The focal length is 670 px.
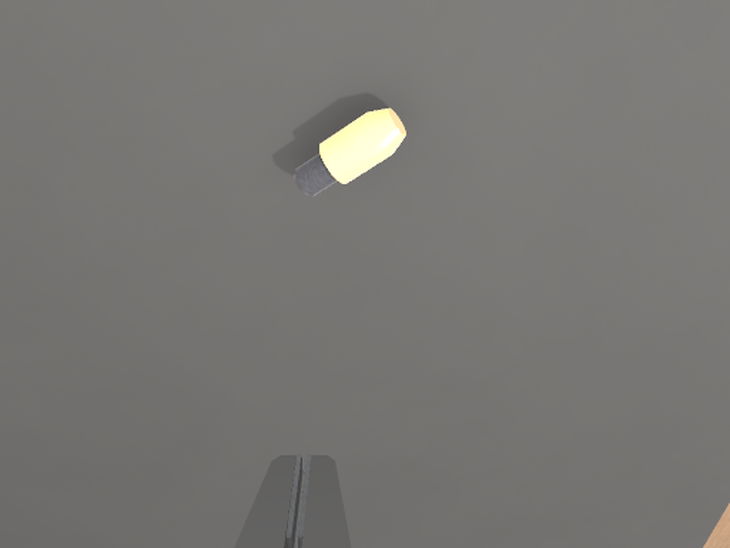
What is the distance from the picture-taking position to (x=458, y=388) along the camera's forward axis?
1.067 ft

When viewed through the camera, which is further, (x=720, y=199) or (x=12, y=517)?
(x=12, y=517)

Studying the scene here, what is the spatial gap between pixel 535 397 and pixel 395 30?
0.20 m

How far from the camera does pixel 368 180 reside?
24.4 cm

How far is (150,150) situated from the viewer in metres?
0.23

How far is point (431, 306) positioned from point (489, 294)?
0.99 inches

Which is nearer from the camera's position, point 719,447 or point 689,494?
point 719,447

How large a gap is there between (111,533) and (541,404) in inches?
10.48

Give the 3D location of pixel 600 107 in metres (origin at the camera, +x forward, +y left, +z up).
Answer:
(0.227, -0.080, 0.056)

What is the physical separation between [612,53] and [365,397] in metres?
0.19

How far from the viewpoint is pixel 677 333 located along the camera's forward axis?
0.30 metres

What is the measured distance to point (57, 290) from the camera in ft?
0.90

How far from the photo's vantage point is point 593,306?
0.29 meters

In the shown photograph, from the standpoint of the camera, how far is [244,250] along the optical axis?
0.26 metres

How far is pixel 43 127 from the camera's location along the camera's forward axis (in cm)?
22.5

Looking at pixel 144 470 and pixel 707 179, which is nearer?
pixel 707 179

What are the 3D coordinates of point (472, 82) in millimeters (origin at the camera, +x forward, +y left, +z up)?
(220, -35, 63)
